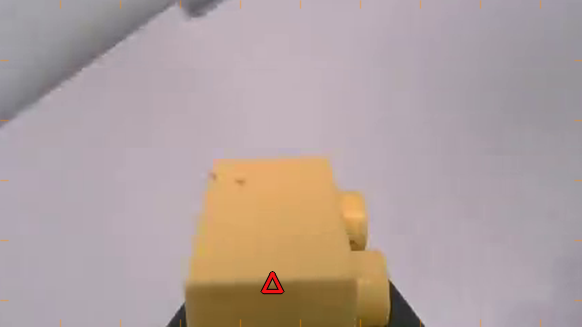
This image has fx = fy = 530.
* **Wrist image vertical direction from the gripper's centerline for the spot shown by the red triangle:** up
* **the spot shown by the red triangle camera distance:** 0.057 metres
